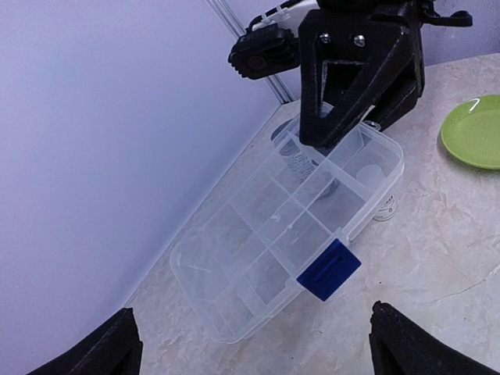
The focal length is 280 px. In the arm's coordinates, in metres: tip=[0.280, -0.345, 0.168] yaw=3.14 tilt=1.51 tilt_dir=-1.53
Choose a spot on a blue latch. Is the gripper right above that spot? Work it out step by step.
Blue latch: pixel (337, 263)
Where the gripper would land: below the image
Gap right in the image ≈ 0.034 m
Gap up in the image ≈ 0.022 m
Image right, in the arm's axes = (cos(yaw), sin(yaw)) = (cos(3.14), sin(3.14)) = (-1.000, 0.002)
Image up, in the arm's axes = (-sin(yaw), cos(yaw)) = (-0.002, -1.000)
Move = gap right * image right + gap up * image up = 0.034 * (-1.000, 0.002) + 0.022 * (-0.002, -1.000) = (-0.034, -0.022) m
New position = tip + move = (0.280, -0.345) + (-0.034, -0.022) = (0.246, -0.367) m
Length of the move = sqrt((-0.034)^2 + (-0.022)^2) = 0.040 m
Lined up (within 0.02 m)? 0.040 >= 0.02, so no
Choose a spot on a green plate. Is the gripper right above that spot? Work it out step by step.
Green plate: pixel (471, 128)
Where the gripper would land: below the image
Gap right in the image ≈ 0.248 m
Gap up in the image ≈ 0.217 m
Image right, in the arm's axes = (cos(yaw), sin(yaw)) = (cos(3.14), sin(3.14)) = (-1.000, 0.002)
Image up, in the arm's axes = (-sin(yaw), cos(yaw)) = (-0.002, -1.000)
Move = gap right * image right + gap up * image up = 0.248 * (-1.000, 0.002) + 0.217 * (-0.002, -1.000) = (-0.248, -0.217) m
New position = tip + move = (0.280, -0.345) + (-0.248, -0.217) = (0.032, -0.562) m
Length of the move = sqrt((-0.248)^2 + (-0.217)^2) = 0.330 m
Lined up (within 0.02 m)? 0.330 >= 0.02, so no
